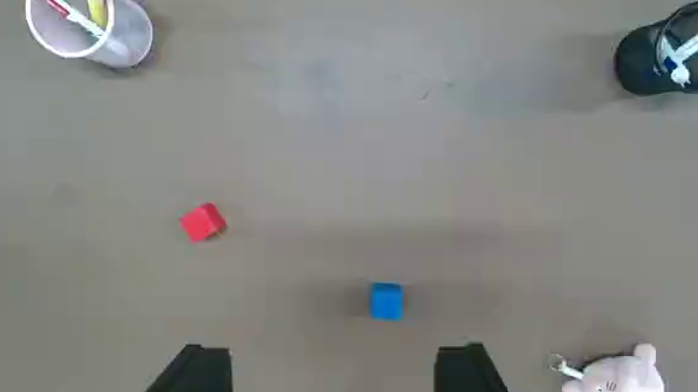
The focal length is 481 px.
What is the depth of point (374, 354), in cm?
62.8
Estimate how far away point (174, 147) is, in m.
0.595
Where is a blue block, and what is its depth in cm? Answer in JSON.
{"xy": [386, 301], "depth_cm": 58.0}
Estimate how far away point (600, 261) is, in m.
0.608
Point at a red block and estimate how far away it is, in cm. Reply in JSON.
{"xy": [202, 223], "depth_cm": 57.1}
